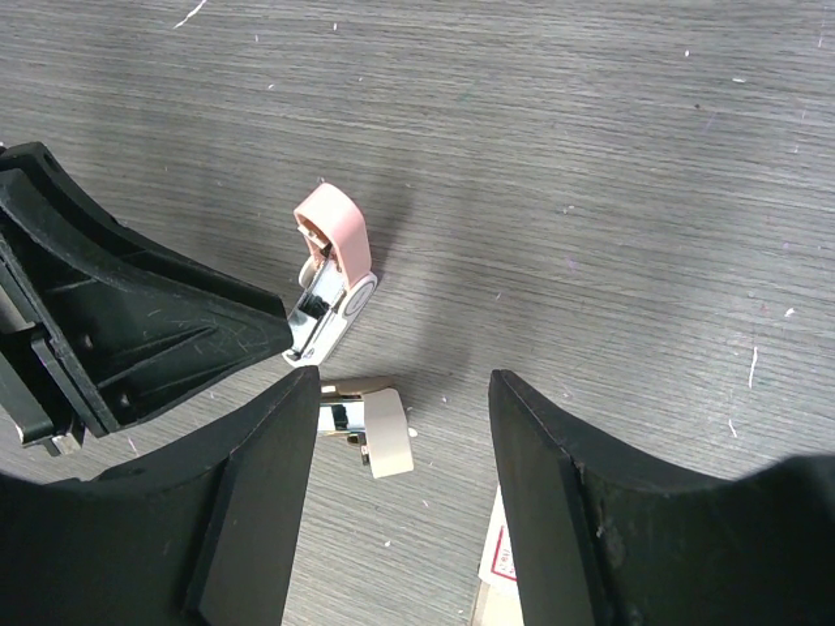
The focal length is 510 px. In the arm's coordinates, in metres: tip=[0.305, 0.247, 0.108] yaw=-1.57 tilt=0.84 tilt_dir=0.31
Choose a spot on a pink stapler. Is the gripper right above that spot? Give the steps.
Pink stapler: pixel (337, 281)
Where the gripper would land: (471, 340)
Error right in the image ≈ -0.057 m
Error up in the image ≈ 0.028 m
Image right, in the arm's axes = (cos(yaw), sin(yaw)) = (cos(-1.57), sin(-1.57)) = (0.001, -1.000)
Image up, in the arm's axes = (-sin(yaw), cos(yaw)) = (1.000, 0.001)
Move = error right · image right + error up · image up = -0.057 · (0.001, -1.000) + 0.028 · (1.000, 0.001) = (0.028, 0.057) m
Goal = tip + move = (0.305, 0.247) + (0.028, 0.057) = (0.333, 0.304) m
Distance to move = √(0.028² + 0.057²) = 0.064 m
Lined up (within 0.02 m)? 0.064 ≥ 0.02, so no
